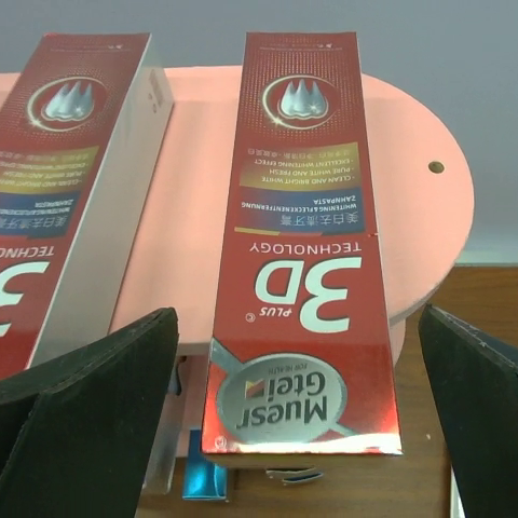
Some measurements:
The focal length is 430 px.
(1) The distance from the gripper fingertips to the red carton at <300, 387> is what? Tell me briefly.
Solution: The red carton at <300, 387> lies roughly 3.1 centimetres from the fingertips.
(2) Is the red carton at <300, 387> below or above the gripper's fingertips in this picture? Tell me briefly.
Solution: The red carton at <300, 387> appears below the gripper's fingertips in the picture.
